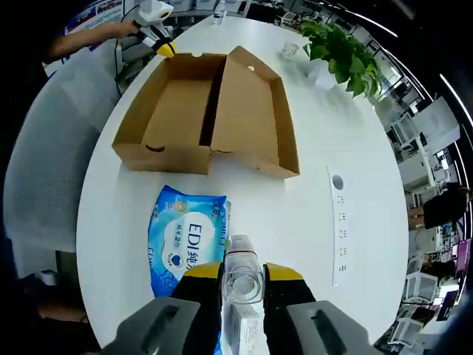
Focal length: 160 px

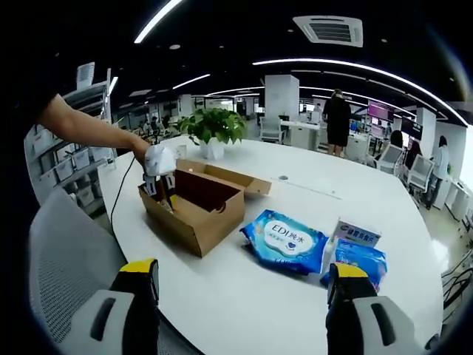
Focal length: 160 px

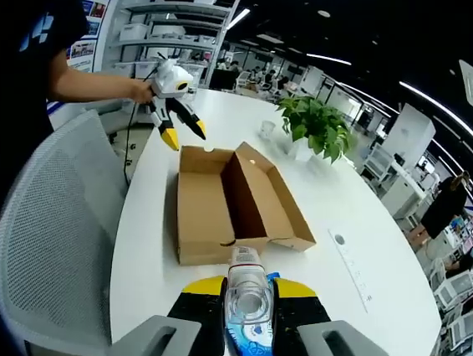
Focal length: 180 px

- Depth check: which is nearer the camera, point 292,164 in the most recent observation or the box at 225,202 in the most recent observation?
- the box at 225,202 in the most recent observation
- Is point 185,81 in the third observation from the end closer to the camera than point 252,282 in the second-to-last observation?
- no
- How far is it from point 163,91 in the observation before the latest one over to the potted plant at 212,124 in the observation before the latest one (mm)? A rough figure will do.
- 6054 millimeters
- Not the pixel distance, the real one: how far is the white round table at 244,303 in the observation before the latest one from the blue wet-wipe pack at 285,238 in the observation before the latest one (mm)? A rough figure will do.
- 152 millimeters
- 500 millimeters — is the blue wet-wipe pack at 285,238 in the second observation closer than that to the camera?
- yes
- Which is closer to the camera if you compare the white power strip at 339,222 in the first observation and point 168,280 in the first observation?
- point 168,280 in the first observation
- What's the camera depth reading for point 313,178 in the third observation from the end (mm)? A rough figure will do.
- 328 millimeters
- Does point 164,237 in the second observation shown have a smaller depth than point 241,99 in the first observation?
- no
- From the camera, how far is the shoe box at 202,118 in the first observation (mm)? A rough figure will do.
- 302 millimeters
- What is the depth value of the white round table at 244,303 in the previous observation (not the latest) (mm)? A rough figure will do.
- 211 millimeters
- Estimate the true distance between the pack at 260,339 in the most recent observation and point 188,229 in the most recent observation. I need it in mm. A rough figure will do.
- 261 millimeters
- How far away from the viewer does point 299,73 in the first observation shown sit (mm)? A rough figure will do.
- 481 millimeters
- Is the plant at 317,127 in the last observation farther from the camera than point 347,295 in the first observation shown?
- yes
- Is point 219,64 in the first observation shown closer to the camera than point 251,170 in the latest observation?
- yes
